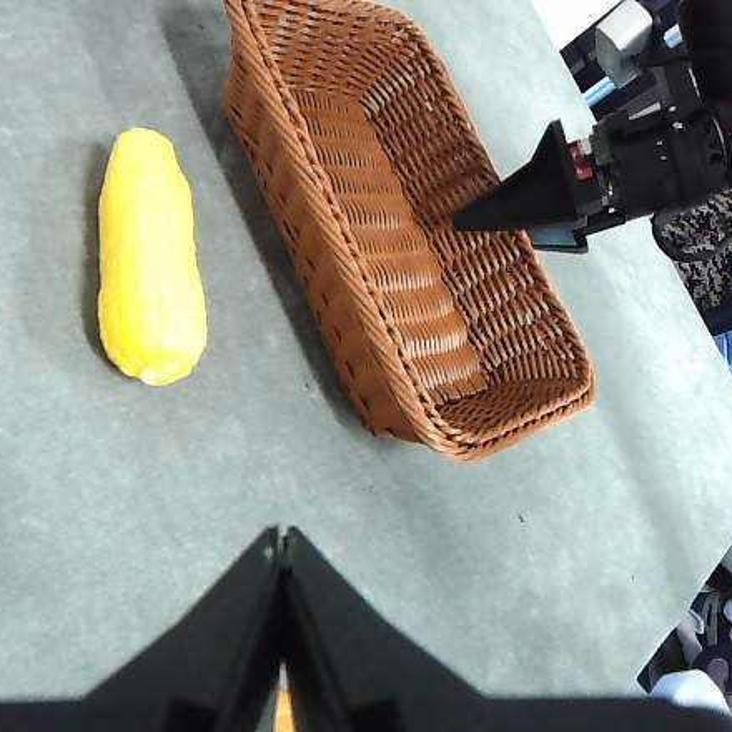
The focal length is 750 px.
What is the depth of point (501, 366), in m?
0.502
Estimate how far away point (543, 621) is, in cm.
46.1
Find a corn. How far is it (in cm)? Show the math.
Pixel: (150, 253)
Opposite edges: (98, 257), (197, 257)
Apparent size = 197 - 98 = 99 px
True size ~ 4.3 cm
Depth = focal length * true size / apparent size = 750 * 4.3 / 99 = 32.6 cm
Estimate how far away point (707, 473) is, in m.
0.699
